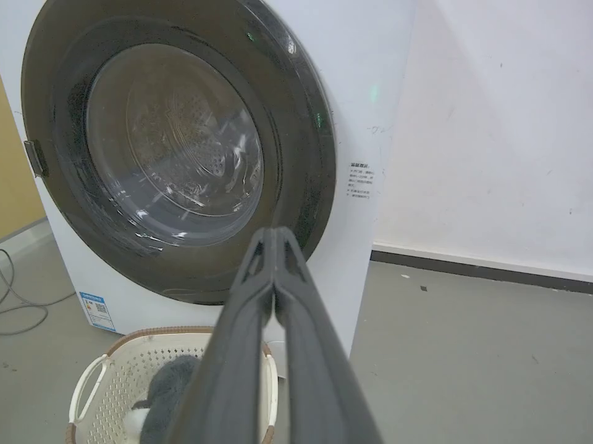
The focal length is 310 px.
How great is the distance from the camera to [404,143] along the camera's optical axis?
83.3 centimetres

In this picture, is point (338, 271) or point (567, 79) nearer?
point (338, 271)

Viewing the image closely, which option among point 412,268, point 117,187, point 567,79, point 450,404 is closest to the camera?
point 117,187

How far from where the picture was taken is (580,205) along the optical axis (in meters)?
0.83

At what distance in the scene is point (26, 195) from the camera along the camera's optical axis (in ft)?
3.23

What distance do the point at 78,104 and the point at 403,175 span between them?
0.77 m

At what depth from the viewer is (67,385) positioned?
0.59 m

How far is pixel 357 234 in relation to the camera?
0.43 m

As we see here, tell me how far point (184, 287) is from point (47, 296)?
24.70 inches

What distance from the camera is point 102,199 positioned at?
492 millimetres

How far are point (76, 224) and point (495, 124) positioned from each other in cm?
94.7

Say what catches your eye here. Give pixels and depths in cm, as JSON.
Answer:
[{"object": "door", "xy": [176, 150], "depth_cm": 48.1}]

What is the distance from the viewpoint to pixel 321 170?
355 millimetres

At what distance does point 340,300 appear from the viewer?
0.49m

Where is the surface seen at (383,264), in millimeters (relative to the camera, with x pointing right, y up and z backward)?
(288, -140, -1038)

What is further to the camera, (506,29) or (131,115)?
(506,29)

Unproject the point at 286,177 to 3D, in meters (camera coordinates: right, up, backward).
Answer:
(-0.013, 0.055, -0.380)

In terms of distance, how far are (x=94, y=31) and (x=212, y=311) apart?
0.47 meters
